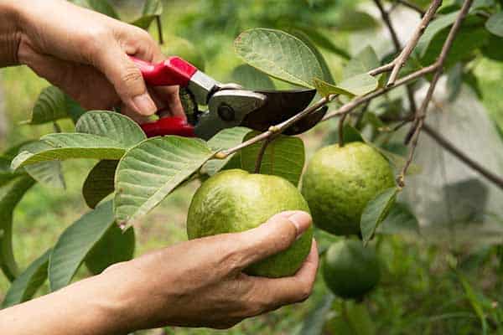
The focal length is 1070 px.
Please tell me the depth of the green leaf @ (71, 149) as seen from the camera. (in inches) 25.9 in
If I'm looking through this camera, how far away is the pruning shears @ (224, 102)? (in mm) 779 mm
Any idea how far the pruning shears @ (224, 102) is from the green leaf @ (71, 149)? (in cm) 15.6 cm
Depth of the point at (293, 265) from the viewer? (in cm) 72.6 cm
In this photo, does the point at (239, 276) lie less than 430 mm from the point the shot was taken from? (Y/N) N
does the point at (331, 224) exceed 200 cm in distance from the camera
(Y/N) N
